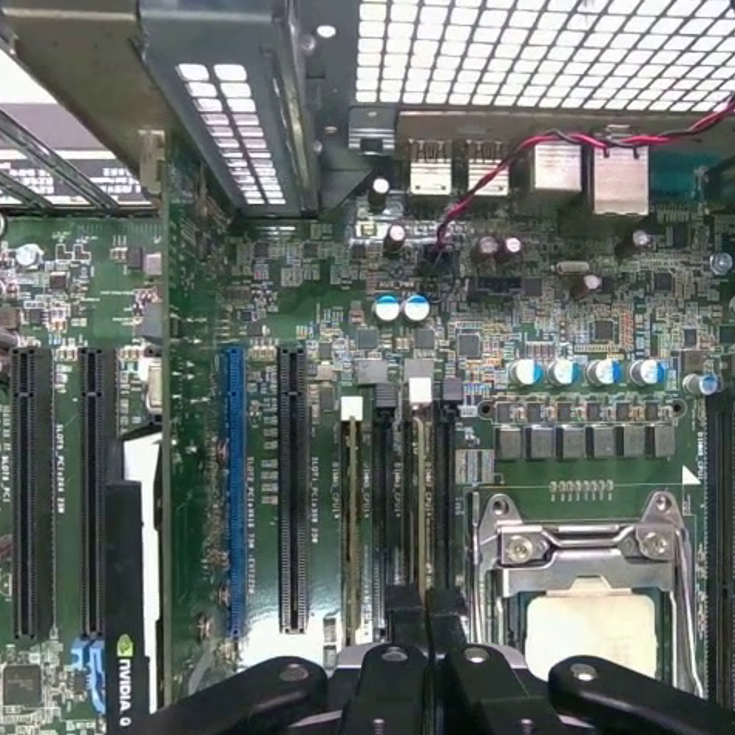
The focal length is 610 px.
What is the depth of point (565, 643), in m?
0.196
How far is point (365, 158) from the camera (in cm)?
18.6
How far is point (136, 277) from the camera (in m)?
0.197
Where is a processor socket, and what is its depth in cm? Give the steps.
Location: (596, 616)
Edge pixels: (471, 592), (694, 592)
Span in the image = 694 - 471 = 223 px
True span: about 7.4 cm
Depth = focal length * true span / span in the image = 610 * 7.4 / 223 = 20.2 cm
